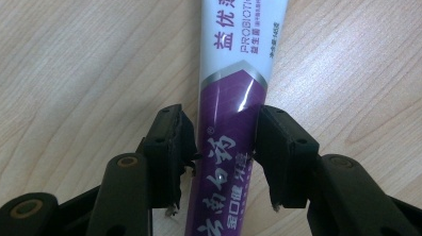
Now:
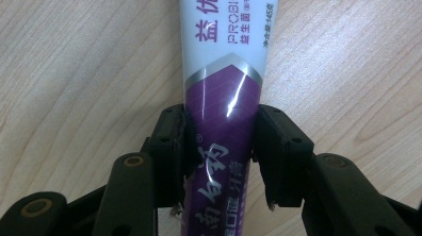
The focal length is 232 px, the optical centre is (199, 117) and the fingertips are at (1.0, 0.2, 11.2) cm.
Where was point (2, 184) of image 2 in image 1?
[26, 174]
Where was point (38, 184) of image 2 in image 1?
[59, 175]
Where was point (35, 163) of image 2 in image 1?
[57, 155]
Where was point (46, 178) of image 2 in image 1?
[66, 169]
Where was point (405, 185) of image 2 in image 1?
[392, 185]
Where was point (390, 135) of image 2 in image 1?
[377, 138]
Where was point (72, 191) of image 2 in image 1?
[88, 184]
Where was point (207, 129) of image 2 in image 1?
[219, 122]
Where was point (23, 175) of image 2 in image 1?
[46, 166]
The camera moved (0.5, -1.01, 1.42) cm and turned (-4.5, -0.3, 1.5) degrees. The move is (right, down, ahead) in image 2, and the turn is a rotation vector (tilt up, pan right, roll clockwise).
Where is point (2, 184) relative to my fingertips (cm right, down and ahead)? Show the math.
In image 1: (26, 174)
Lens distortion: small
With the camera's turn undone = (26, 174) rotated by (4.5, 0.3, -1.5) degrees = (32, 159)
Disparity in x = 32 - 2 = 30 px
Pixels from centre = 32 - 199 = -167 px
Depth = (focal length * move right - pixels from centre * move ahead) / disparity = (232 * 0.5 - (-167) * 1.42) / 30 = (116 - (-237.14)) / 30 = 353.14 / 30 = 11.8 cm
Right of the camera = (x - centre x) * depth / focal length = (2 - 199) * 11.8 / 232 = -10.0 cm
Down from the camera = (y - centre y) * depth / focal length = (184 - 117) * 11.8 / 232 = 3.4 cm
From the fingertips = (right, down, depth) - fingertips = (-10.0, 3.4, 11.8) - (1.0, 0.2, 11.2) = (-11.0, 3.2, 0.6) cm
Between the fingers? no
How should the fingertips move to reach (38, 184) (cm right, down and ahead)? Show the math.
In image 1: (59, 175)
Lens distortion: small
With the camera's turn undone = (59, 175) rotated by (4.5, 0.3, -1.5) degrees = (64, 159)
Disparity in x = 64 - 38 = 26 px
Pixels from centre = 64 - 199 = -135 px
Depth = (focal length * move right - pixels from centre * move ahead) / disparity = (232 * 0.5 - (-135) * 1.42) / 26 = (116 - (-191.7)) / 26 = 307.7 / 26 = 11.8 cm
Right of the camera = (x - centre x) * depth / focal length = (38 - 199) * 11.8 / 232 = -8.2 cm
Down from the camera = (y - centre y) * depth / focal length = (184 - 117) * 11.8 / 232 = 3.4 cm
From the fingertips = (right, down, depth) - fingertips = (-8.2, 3.4, 11.8) - (1.0, 0.2, 11.2) = (-9.2, 3.2, 0.6) cm
Between the fingers? no
